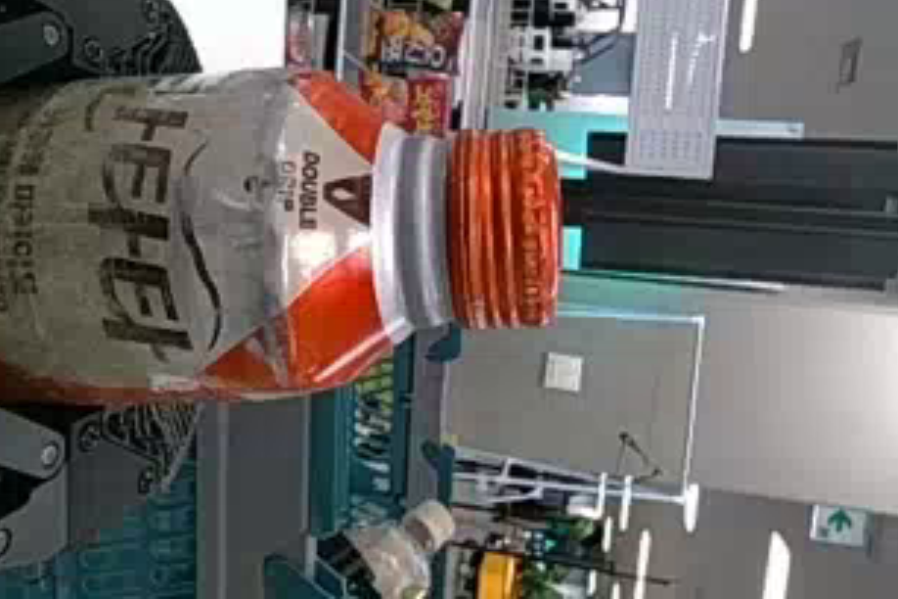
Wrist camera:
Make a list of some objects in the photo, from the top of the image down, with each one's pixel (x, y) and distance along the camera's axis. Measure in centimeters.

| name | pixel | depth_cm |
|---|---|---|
| snack bag | [397, 42] | 148.4 |
| snack bag | [415, 104] | 150.4 |
| green exit sign | [843, 527] | 304.7 |

